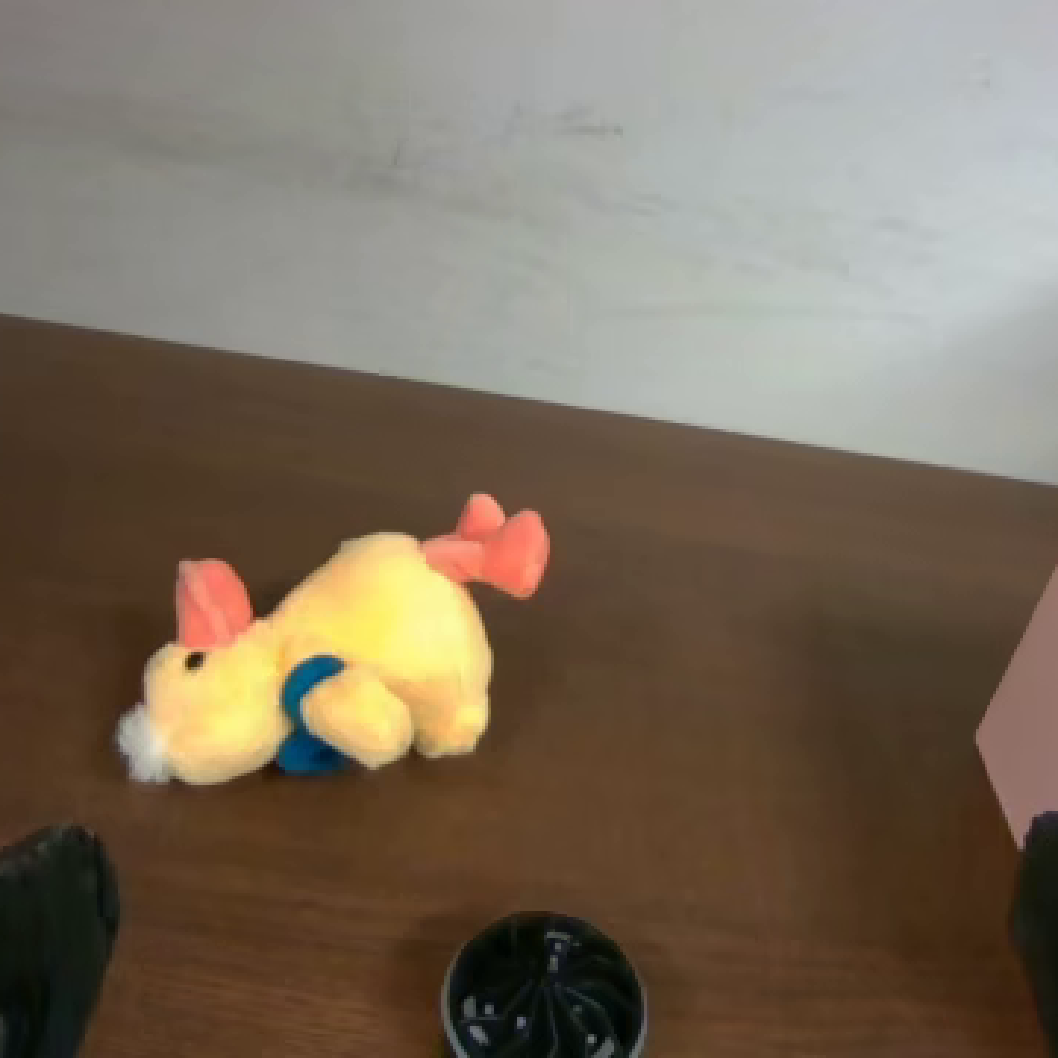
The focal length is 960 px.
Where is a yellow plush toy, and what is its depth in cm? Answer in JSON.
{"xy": [310, 689], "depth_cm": 29.2}
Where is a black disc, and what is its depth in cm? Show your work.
Position in the image: (545, 997)
Opposite edges: (445, 984), (639, 984)
Apparent span = 639 − 445 = 194 px
Physical span ≈ 4.8 cm
Distance = focal length × physical span / apparent span = 960 × 4.8 / 194 = 23.8 cm
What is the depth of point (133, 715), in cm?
30.0
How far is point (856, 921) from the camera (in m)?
0.299
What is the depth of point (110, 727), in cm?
32.6
